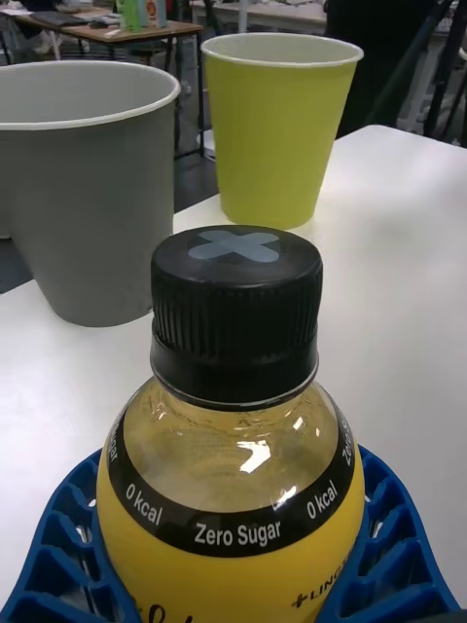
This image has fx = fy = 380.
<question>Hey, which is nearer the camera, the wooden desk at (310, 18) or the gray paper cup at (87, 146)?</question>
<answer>the gray paper cup</answer>
